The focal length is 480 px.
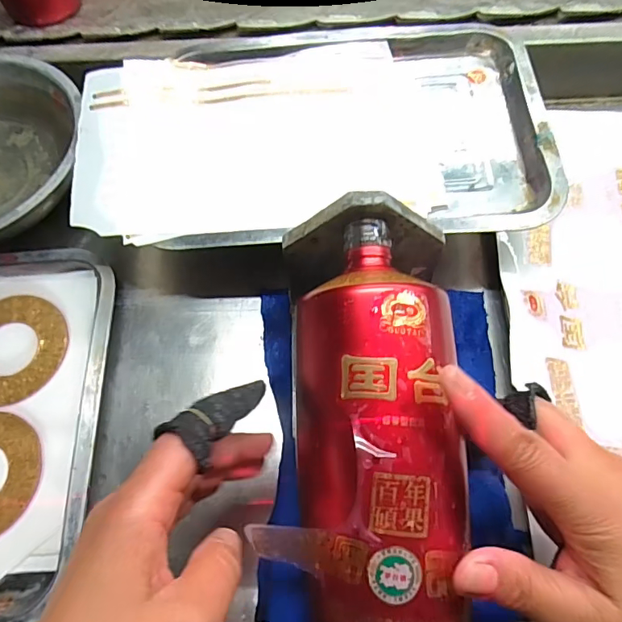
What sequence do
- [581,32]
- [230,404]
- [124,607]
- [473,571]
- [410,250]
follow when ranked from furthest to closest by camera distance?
[581,32], [410,250], [230,404], [473,571], [124,607]

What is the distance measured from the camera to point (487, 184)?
35.1 cm

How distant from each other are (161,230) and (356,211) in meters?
0.156

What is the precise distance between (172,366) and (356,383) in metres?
0.189

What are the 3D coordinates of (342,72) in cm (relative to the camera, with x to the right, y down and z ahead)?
(2.6, -20.2, 40.7)

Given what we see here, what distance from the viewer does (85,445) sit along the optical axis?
0.313 meters

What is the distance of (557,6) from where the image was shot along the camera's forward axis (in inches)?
18.16

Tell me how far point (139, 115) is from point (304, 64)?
14.6cm

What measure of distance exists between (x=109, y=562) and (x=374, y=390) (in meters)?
0.121

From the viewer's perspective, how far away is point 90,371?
33.6 cm

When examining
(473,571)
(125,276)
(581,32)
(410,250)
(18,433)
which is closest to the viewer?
(473,571)

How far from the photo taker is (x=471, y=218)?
324 millimetres

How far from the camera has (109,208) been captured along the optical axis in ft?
1.129

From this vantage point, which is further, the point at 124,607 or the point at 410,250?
the point at 410,250

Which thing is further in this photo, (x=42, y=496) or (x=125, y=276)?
(x=125, y=276)

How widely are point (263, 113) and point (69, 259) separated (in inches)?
7.69

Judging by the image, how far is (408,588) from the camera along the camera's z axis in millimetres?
196

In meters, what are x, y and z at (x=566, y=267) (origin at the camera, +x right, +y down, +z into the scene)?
(0.197, -0.034, 0.370)

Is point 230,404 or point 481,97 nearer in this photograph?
point 230,404

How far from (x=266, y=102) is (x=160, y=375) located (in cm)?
24.0

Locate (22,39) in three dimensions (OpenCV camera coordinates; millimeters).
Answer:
(-285, -269, 473)

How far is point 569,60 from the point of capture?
1.470 ft

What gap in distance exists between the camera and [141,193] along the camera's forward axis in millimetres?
355
